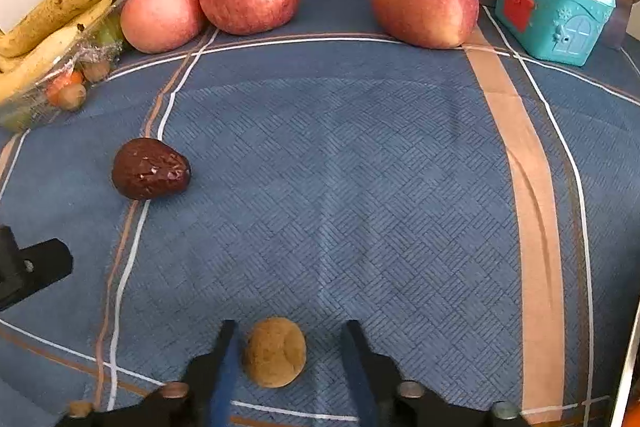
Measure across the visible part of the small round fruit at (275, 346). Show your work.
Actual span ≈ 2.6 cm
Opposite edges: (275, 316), (275, 388)
Span in the image = 388 - 316 = 72 px
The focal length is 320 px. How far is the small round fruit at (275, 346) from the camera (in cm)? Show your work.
Distance = focal length * actual span / span in the image = 320 * 2.6 / 72 = 11.6 cm
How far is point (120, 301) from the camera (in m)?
0.146
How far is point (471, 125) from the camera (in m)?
0.140
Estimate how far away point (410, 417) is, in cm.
6.7
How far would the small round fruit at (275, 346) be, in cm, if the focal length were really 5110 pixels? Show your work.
Distance = focal length * actual span / span in the image = 5110 * 2.6 / 72 = 184.5 cm
